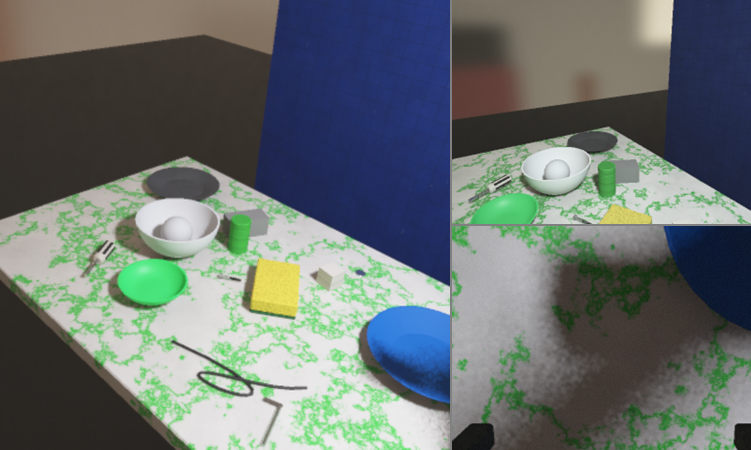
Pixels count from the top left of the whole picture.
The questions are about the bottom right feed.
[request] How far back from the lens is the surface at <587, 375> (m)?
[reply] Somewhere near 0.277 m.
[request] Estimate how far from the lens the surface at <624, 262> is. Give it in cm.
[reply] 25.7 cm.
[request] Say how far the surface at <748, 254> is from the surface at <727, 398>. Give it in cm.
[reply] Somewhere around 11.1 cm.
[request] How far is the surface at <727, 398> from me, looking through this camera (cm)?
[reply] Close to 26.9 cm.
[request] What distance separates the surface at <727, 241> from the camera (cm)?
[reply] 24.2 cm.
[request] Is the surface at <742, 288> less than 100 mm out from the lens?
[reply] No
